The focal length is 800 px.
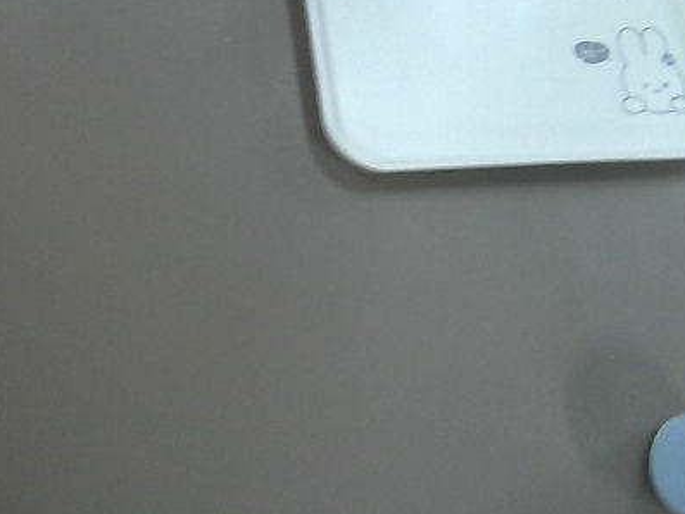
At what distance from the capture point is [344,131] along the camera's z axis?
17.76 inches

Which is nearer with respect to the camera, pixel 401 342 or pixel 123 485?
pixel 123 485

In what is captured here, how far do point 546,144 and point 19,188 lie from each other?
310mm

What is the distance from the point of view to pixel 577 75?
0.527 meters

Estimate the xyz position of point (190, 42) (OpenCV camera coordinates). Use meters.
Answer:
(-0.083, -0.118, 0.432)

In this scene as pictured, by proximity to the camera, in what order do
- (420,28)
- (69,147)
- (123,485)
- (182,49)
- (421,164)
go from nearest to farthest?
1. (123,485)
2. (69,147)
3. (182,49)
4. (421,164)
5. (420,28)

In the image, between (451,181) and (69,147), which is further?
(451,181)

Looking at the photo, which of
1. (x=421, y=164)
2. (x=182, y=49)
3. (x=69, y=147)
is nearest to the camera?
(x=69, y=147)

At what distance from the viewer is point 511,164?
0.480m

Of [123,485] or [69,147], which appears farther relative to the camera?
[69,147]

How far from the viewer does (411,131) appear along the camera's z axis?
469mm

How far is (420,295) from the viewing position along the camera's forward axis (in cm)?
44.6

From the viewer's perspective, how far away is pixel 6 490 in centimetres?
34.7

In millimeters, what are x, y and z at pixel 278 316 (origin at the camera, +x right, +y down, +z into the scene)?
(-33, 31, 413)

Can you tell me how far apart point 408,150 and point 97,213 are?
0.180 m

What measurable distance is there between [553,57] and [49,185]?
0.326m

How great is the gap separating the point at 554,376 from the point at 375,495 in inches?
5.10

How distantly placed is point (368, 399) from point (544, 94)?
0.757ft

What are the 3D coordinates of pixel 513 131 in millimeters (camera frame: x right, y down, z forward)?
(104, -77, 496)

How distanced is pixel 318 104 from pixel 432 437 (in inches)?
7.57

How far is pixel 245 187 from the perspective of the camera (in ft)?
1.388

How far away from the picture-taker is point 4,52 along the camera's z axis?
39.2cm

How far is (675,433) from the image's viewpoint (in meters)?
0.461
